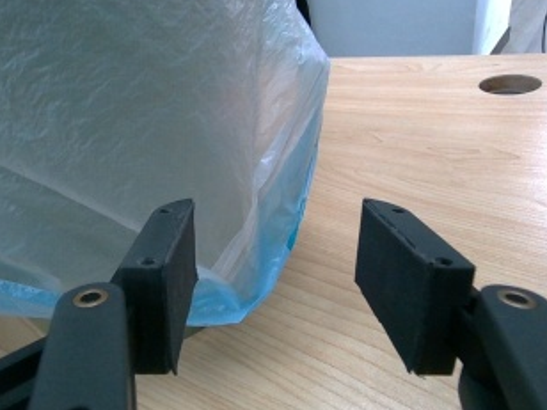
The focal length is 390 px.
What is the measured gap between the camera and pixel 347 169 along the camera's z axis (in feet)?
1.02

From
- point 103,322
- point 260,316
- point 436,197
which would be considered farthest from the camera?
point 436,197

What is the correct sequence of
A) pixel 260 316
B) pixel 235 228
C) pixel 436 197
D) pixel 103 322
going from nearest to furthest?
pixel 103 322 → pixel 235 228 → pixel 260 316 → pixel 436 197

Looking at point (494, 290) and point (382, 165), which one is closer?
point (494, 290)

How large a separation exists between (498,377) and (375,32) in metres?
1.91

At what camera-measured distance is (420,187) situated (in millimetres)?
276

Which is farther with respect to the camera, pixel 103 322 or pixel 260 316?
pixel 260 316

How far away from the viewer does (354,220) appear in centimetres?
25.9

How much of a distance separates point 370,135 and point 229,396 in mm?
250

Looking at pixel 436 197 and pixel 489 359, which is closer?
pixel 489 359

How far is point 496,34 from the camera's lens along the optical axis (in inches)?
74.60

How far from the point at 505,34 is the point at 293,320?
2.38m

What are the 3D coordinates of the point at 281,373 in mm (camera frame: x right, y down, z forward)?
(3, 79, 181)

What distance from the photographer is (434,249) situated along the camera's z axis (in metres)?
0.08

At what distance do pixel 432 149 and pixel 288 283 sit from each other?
6.64 inches

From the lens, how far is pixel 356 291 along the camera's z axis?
0.21 meters

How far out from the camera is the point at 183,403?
0.577ft

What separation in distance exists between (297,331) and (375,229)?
0.391 ft

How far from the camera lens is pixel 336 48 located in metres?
1.90

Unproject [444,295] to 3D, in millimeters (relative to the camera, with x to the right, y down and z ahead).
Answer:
(32, 17, 74)

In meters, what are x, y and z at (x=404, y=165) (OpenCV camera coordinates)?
(0.098, -0.030, 0.301)

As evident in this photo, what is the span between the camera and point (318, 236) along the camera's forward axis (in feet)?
0.83

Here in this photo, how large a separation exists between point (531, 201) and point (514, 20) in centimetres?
266.4
